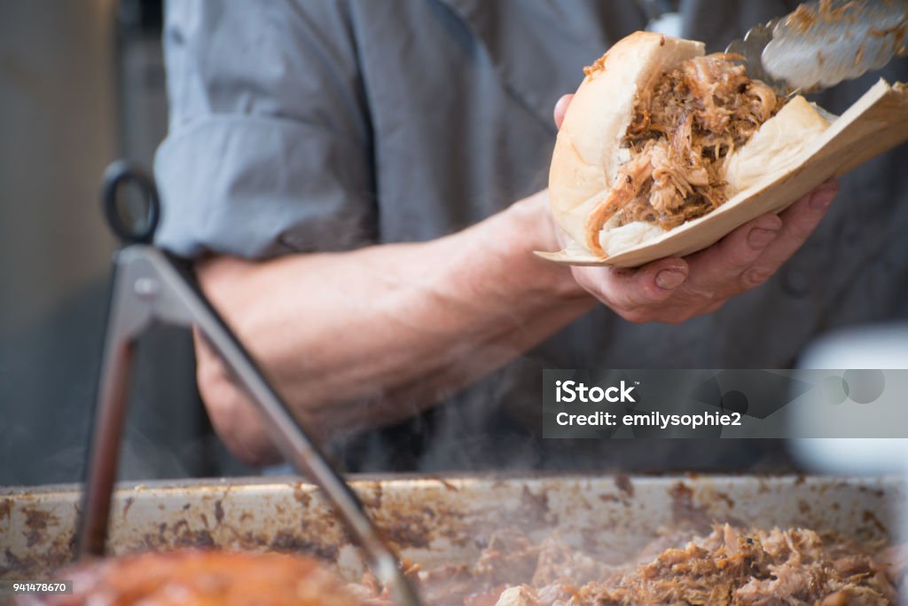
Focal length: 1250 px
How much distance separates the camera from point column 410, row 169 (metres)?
~0.770 m.
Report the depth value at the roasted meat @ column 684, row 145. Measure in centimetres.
~55.3 cm.
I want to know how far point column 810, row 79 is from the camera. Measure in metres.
~0.553 m.
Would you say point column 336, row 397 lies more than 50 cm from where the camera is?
Yep.
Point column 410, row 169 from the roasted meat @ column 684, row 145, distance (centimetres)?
~25.3 cm.
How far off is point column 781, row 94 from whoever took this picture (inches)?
~22.0 in.
